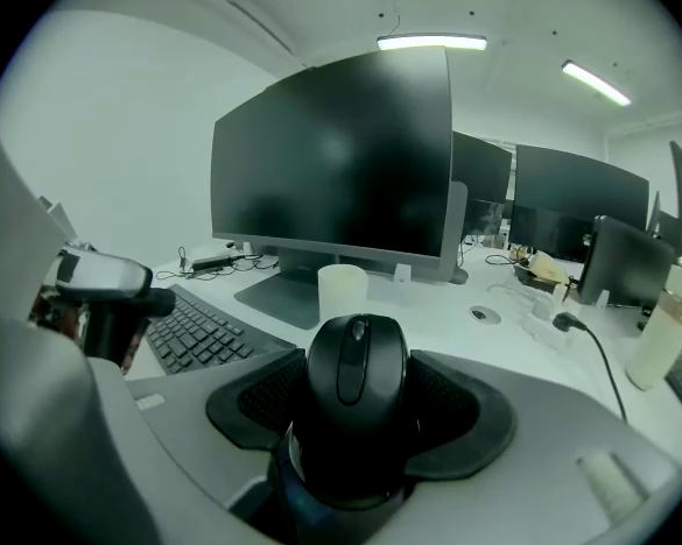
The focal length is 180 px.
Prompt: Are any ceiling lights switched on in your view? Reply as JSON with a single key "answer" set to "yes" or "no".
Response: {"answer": "yes"}

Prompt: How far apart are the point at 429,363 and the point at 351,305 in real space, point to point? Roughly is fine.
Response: 5 inches

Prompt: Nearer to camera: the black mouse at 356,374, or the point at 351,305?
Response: the black mouse at 356,374

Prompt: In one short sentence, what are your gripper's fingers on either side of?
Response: They are on either side of a computer mouse.

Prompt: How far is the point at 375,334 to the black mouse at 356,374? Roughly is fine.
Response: 1 inch

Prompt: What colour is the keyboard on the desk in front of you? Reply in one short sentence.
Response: The keyboard is black.

